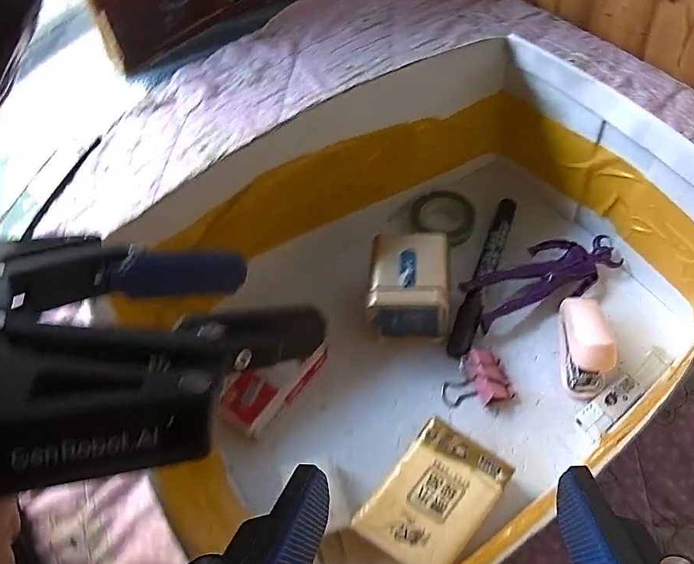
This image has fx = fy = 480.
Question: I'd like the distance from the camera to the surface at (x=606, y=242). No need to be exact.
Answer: 31 centimetres or so.

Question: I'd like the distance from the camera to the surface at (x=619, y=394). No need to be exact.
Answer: 24 centimetres or so.

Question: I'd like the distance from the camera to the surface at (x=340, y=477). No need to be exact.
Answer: 26 centimetres or so.

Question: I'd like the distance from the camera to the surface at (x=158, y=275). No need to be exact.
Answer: 17 centimetres or so.

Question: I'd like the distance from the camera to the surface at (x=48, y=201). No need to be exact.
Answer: 48 centimetres or so.

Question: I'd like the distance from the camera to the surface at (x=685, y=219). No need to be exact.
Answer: 23 centimetres or so.

